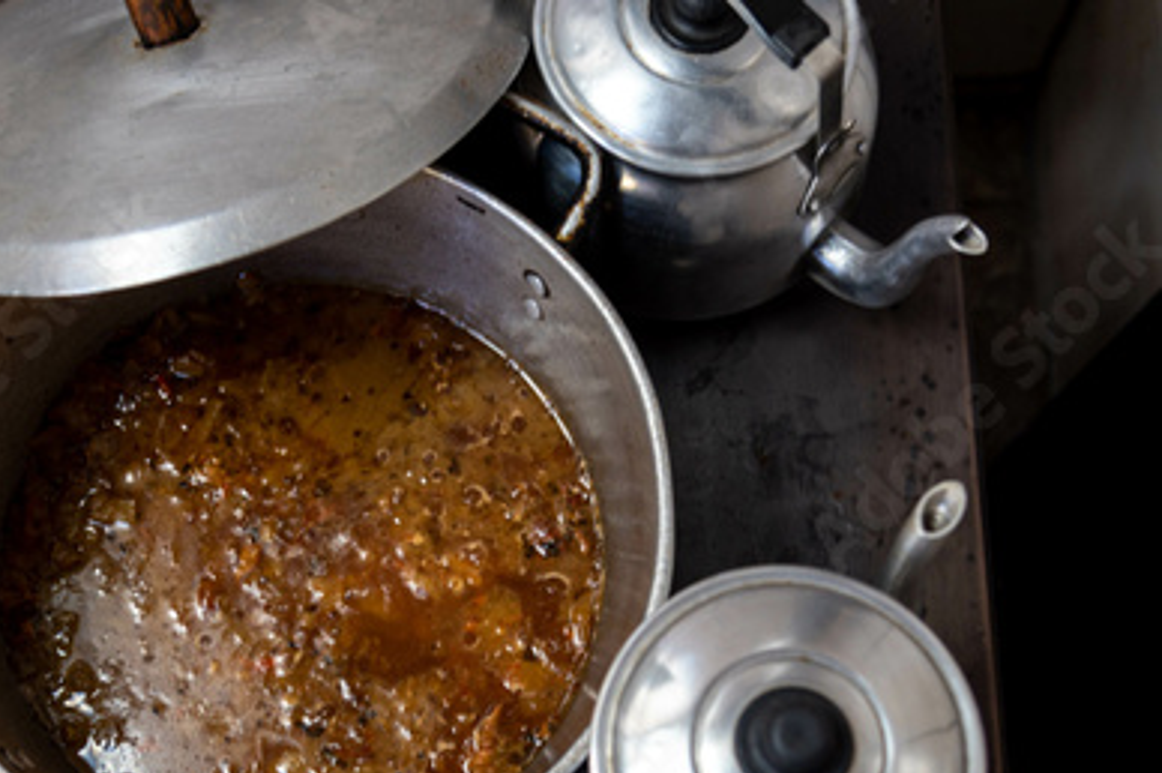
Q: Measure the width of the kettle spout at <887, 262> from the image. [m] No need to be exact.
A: It measures about 0.03 m.
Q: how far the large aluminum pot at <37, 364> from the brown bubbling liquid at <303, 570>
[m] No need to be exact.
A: Straight line: 0.15 m.
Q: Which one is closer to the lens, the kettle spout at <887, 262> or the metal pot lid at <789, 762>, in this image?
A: That would be the metal pot lid.
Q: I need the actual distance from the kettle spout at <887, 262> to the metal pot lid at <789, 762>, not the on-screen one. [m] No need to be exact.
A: My estimate is 0.25 m.
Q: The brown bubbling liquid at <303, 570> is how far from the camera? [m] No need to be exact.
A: I'd estimate 0.84 m.
